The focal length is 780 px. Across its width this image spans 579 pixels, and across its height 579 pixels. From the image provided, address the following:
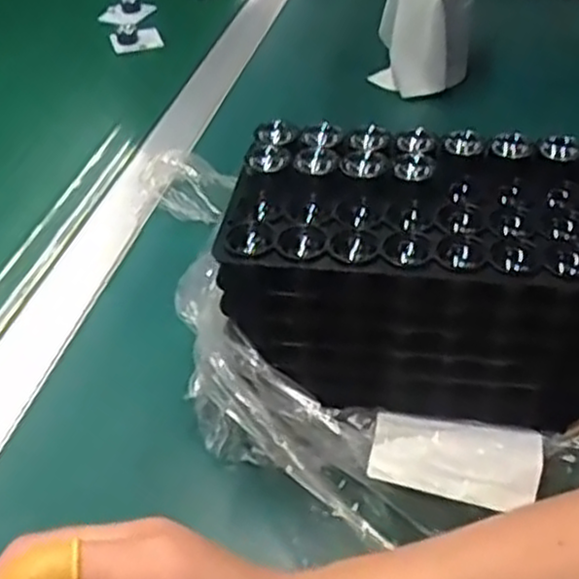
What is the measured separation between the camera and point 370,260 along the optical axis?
336 mm

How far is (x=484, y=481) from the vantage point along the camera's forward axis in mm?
357

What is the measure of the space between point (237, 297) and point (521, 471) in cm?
15.4

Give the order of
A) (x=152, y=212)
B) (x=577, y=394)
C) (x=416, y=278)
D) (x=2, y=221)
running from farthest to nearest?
(x=2, y=221)
(x=152, y=212)
(x=577, y=394)
(x=416, y=278)

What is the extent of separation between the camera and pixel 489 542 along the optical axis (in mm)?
313

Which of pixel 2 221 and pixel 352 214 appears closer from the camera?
pixel 352 214

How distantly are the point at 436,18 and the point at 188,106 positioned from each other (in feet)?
1.680

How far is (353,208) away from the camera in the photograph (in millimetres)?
367

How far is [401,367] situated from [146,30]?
0.542m

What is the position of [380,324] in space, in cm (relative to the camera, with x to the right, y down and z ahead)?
(4.2, 1.6, 35.9)

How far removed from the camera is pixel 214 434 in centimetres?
41.9

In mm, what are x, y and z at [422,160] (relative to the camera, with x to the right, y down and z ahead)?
(63, -61, 364)

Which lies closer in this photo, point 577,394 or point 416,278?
point 416,278

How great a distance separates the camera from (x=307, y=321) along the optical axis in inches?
14.37

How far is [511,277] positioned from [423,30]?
1.235 ft

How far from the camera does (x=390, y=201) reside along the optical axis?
0.364m

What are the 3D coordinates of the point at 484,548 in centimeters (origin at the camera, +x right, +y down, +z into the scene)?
(7.8, 10.3, 31.0)

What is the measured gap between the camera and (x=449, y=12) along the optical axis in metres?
0.630

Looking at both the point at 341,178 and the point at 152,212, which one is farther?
the point at 152,212

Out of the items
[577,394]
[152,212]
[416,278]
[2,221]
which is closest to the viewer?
[416,278]

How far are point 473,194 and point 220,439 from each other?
182 mm

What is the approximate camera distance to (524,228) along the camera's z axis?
0.347 m

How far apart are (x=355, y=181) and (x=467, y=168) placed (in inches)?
2.23
